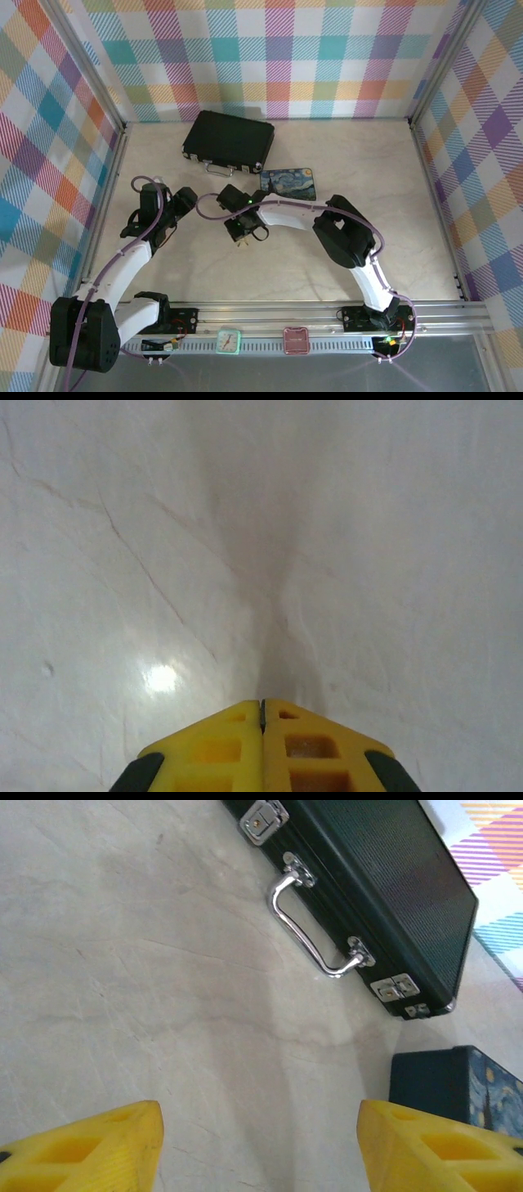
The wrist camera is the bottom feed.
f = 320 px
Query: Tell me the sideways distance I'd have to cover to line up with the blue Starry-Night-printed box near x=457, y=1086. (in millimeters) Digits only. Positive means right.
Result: 170
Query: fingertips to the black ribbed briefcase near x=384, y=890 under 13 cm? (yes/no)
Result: no
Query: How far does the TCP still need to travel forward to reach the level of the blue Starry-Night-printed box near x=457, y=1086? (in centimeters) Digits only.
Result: 14.1
